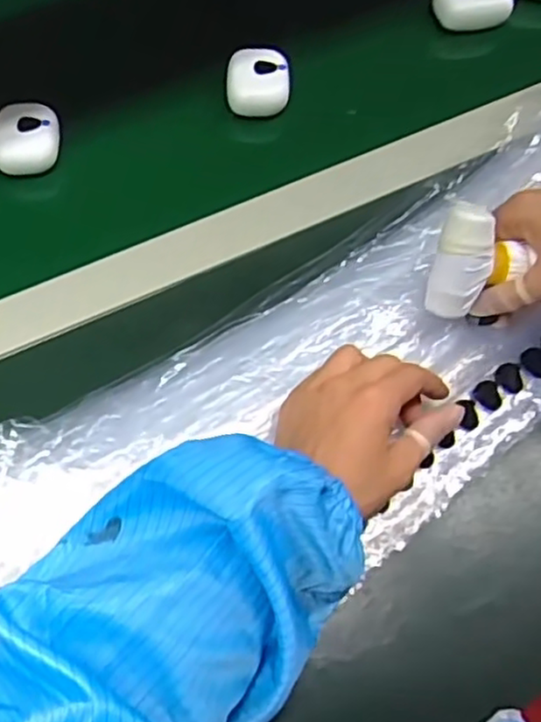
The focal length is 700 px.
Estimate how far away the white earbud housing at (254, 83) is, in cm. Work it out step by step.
Edges: (258, 47), (258, 118)
Real span ≈ 5.5 cm
Apparent span = 118 − 47 = 71 px
Depth = focal length × real span / apparent span = 700 × 5.5 / 71 = 54.2 cm
